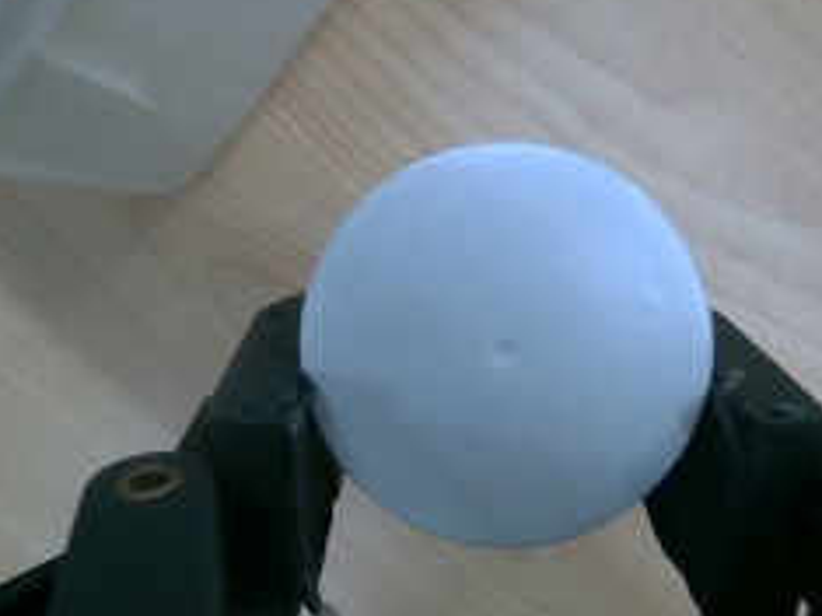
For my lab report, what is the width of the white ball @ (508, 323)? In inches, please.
1.7 inches

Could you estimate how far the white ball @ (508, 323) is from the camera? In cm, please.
8.0 centimeters

